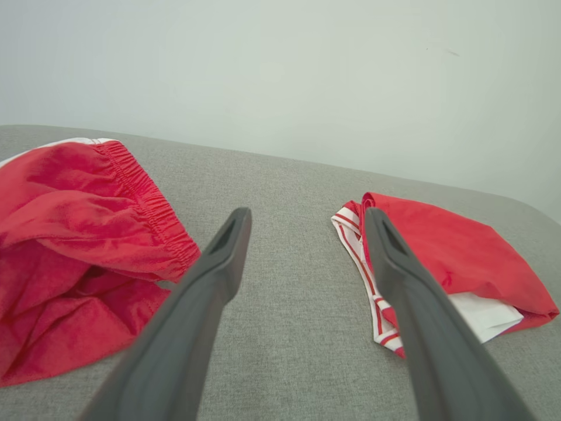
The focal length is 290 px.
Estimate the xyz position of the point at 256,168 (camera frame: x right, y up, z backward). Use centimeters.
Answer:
(-3.1, 5.6, -38.1)

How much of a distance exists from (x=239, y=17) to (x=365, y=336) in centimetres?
47.2

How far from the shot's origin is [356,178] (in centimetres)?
43.0

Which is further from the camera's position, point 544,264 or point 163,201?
point 544,264

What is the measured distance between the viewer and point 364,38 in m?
0.475

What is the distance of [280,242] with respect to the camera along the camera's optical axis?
27.2cm

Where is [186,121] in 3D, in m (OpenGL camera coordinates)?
(-0.169, 0.163, -0.521)

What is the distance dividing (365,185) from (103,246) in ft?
1.128

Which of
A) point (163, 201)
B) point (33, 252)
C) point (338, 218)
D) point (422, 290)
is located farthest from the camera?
point (338, 218)

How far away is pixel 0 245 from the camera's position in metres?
0.126

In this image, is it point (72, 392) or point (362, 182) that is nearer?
point (72, 392)

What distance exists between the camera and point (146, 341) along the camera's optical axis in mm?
63

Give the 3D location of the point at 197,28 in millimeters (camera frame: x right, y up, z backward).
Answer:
(-128, 282, -435)

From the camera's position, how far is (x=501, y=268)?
0.834 feet

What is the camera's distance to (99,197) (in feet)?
0.534

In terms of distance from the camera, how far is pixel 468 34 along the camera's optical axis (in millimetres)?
485

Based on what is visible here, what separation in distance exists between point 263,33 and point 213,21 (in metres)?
0.079

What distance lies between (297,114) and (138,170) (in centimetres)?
39.3

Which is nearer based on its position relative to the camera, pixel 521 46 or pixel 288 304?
pixel 288 304

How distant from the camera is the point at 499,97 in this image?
563mm

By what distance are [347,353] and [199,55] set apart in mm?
473

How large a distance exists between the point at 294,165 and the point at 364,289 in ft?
0.745

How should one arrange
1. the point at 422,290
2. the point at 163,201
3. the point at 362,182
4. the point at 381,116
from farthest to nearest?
the point at 381,116
the point at 362,182
the point at 163,201
the point at 422,290
